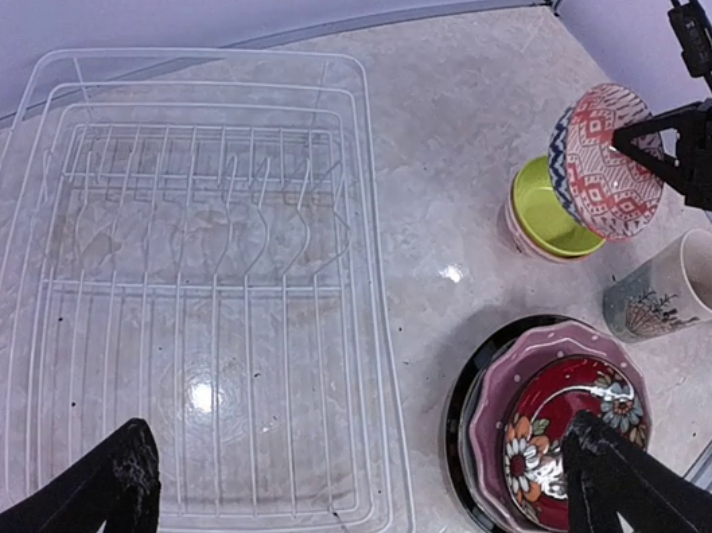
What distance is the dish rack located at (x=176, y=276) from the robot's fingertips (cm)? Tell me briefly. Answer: Around 35.6cm, I'd say.
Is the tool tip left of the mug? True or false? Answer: true
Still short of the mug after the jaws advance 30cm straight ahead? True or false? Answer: false
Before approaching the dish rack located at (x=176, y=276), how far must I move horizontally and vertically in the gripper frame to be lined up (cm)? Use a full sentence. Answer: It's 16.0cm to the left and 14.7cm down in the gripper's frame.
